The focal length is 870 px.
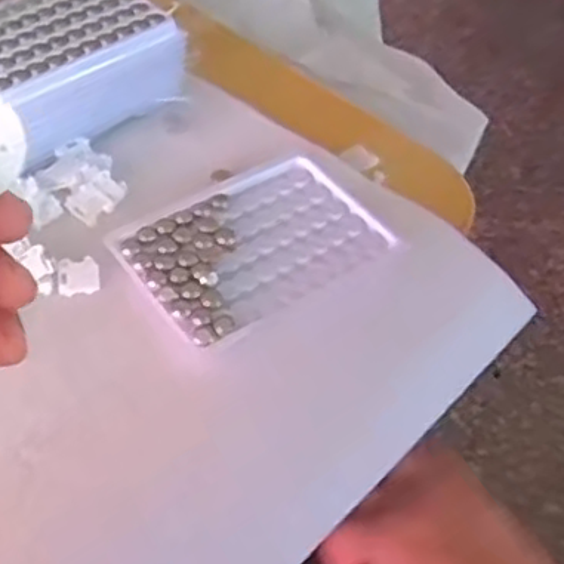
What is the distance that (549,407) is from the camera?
1.290 meters

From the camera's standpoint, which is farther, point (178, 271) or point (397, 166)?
point (397, 166)

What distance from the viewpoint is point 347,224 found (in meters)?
0.465

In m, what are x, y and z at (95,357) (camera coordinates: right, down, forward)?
(-0.087, 0.035, 0.400)

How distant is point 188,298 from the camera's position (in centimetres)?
42.0

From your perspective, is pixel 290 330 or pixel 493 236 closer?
pixel 290 330

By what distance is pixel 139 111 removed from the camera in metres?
0.515

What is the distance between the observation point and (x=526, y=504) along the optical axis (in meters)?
1.207

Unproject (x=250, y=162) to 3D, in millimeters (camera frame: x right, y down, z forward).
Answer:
(-18, -69, 493)

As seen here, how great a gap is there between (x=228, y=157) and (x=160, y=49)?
0.258 feet

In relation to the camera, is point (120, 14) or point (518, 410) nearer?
point (120, 14)

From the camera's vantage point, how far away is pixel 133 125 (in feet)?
1.671

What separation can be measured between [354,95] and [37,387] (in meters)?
0.380

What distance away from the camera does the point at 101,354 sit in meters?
0.401

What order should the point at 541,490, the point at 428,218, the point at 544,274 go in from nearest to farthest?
the point at 428,218 → the point at 541,490 → the point at 544,274

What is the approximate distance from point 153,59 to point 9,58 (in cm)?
8.4

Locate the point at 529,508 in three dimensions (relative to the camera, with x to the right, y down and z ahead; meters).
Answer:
(0.333, 0.306, 1.205)

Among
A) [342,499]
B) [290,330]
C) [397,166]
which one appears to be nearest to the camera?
[342,499]

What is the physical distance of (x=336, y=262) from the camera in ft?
1.471

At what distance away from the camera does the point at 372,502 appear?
42.6cm

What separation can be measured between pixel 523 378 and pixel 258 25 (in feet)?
2.574

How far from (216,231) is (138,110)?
0.111 m

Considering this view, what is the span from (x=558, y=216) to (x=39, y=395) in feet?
4.445
